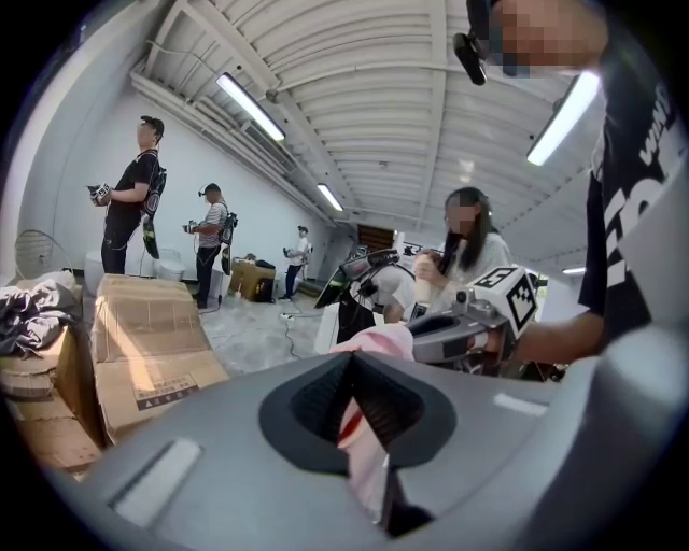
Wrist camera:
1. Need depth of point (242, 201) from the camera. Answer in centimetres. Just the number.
268.6
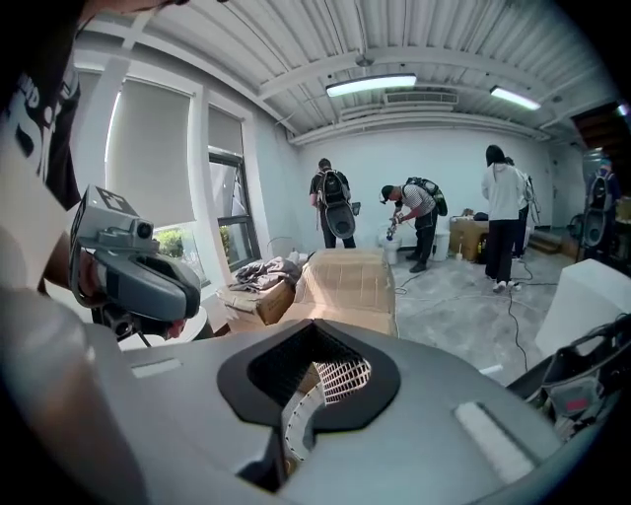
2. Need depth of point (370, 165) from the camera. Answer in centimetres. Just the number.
254.3
